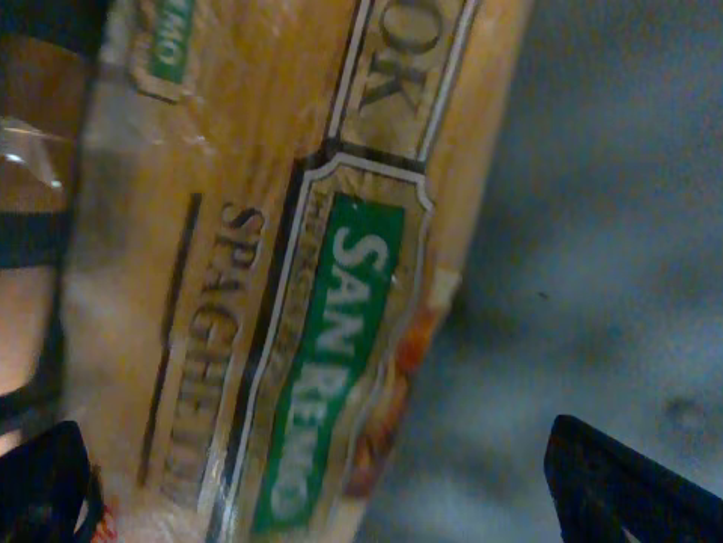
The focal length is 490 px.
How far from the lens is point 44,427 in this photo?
3.70 inches

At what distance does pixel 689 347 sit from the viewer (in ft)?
0.363

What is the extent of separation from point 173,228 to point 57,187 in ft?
0.081

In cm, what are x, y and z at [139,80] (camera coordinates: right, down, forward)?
(-3.8, -3.3, 8.0)

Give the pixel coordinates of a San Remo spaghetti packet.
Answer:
[288, 255]

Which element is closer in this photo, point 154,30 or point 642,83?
point 154,30

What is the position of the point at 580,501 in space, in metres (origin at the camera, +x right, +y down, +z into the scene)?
(0.037, 0.039, 0.086)

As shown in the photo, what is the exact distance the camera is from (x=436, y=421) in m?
0.130

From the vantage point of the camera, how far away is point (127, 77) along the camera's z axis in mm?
81

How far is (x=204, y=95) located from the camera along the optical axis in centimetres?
8.1

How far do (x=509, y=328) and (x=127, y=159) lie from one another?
0.092m

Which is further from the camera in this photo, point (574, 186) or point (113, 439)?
point (574, 186)

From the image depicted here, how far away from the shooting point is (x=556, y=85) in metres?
0.111

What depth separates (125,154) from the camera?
85mm

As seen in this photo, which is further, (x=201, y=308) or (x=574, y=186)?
(x=574, y=186)

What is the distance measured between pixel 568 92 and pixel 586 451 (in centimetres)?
7.4

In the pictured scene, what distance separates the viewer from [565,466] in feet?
0.299

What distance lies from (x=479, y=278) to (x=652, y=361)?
0.041 meters
